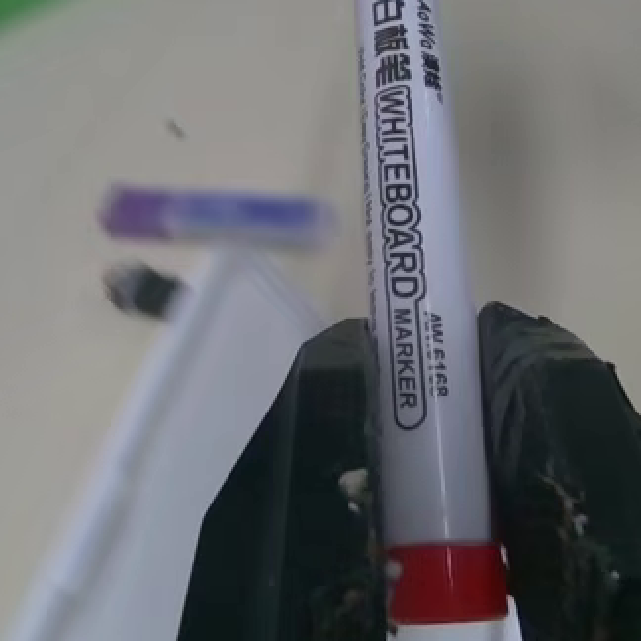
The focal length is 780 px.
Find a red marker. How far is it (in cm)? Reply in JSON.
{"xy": [436, 511], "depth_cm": 8.2}
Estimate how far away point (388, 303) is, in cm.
9.4
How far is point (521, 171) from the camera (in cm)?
38.6
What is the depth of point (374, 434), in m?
0.075
